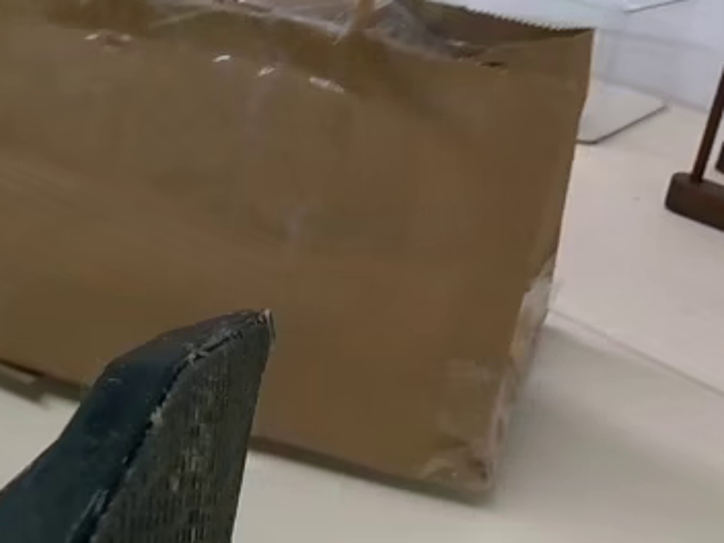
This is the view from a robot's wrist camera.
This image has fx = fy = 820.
If I'm looking through this camera, how far away is the spot at (95, 225) (metres)? Reply in plain English. Answer: About 0.249 meters.
i need the depth for the spot at (441, 223)
(Unit: metres) Reply in plain English. Answer: I'd estimate 0.220 meters.
Estimate the distance from the camera to the spot at (85, 68). (Unit: metres) Reply in plain English. Answer: Maybe 0.235 meters.
How long would a straight line from the spot at (441, 223) to the spot at (564, 369) be (metres)? Reply in plain English. Answer: Straight line: 0.126 meters.
Need the camera-distance difference: the spot at (564, 317) minus the spot at (7, 432). (Unit: metres) Reply in plain English. Answer: Depth difference is 0.087 meters.
what depth is the spot at (389, 402) at
(Unit: metres) Reply in plain English. Answer: Close to 0.241 meters.
